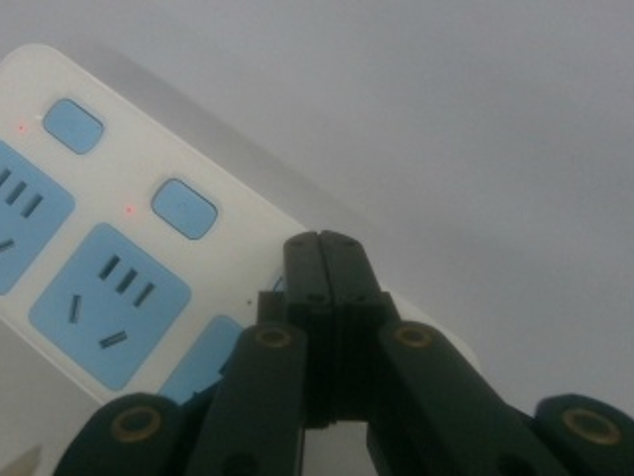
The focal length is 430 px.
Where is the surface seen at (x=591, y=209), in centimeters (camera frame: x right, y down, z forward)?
(9.1, -1.0, 15.1)

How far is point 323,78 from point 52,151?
0.302 feet

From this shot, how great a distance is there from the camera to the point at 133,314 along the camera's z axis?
0.366 ft

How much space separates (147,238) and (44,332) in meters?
0.037

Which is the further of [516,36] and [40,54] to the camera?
[516,36]

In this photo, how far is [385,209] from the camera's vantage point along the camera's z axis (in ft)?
0.487

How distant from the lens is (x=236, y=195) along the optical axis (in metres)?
0.118

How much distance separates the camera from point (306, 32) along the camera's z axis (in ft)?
0.512

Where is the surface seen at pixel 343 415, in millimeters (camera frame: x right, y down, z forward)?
(5, 33, 82)

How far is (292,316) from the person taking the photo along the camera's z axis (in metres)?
0.077

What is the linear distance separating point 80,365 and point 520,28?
7.09 inches

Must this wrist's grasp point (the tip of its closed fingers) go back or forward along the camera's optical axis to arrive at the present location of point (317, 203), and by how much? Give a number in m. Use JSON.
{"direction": "forward", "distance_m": 0.035}

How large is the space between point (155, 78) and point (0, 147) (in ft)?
0.189

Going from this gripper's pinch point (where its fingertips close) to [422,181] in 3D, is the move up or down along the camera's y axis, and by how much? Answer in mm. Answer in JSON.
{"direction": "up", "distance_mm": 26}

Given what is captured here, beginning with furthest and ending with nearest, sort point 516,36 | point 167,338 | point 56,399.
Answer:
point 516,36 > point 56,399 > point 167,338

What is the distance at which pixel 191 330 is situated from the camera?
11.2cm

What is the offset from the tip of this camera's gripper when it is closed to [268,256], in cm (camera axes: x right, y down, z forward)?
(-1.2, -0.1, 0.3)

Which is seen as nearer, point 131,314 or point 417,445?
point 417,445

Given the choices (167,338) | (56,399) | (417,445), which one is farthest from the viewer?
(56,399)

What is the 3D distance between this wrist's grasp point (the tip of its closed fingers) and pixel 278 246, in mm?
11

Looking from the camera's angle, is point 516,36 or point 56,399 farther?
point 516,36

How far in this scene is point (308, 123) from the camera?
151 millimetres

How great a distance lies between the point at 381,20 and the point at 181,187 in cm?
9.7

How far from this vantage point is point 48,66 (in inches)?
4.79

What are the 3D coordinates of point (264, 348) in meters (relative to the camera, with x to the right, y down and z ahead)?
(-0.009, 0.018, 0.068)

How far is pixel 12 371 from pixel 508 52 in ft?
0.671

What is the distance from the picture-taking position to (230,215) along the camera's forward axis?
117mm
